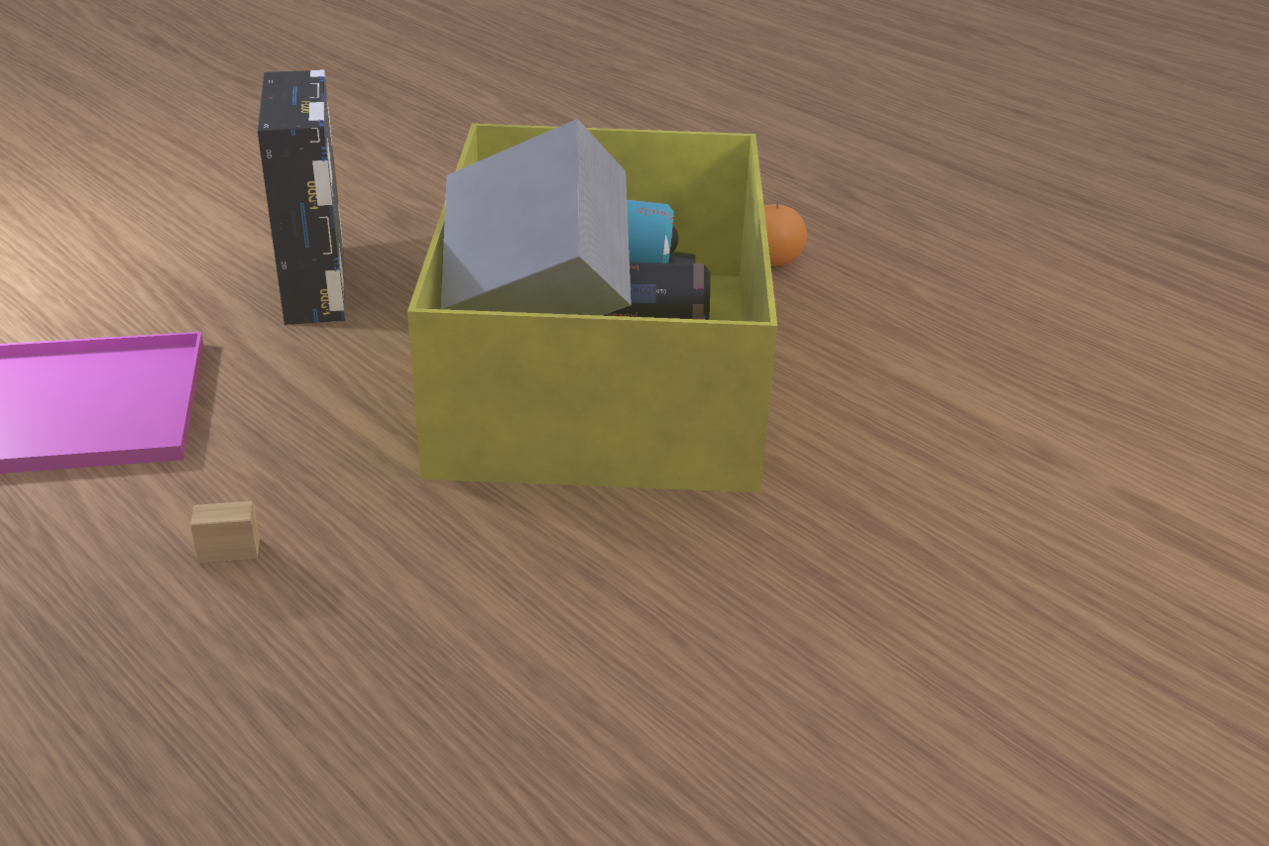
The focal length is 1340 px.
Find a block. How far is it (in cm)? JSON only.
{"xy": [225, 531], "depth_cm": 106.7}
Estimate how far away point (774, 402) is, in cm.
129.9
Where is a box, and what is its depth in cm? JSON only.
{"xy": [302, 195], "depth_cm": 131.8}
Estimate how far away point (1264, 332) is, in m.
1.438
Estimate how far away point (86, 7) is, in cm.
222.2
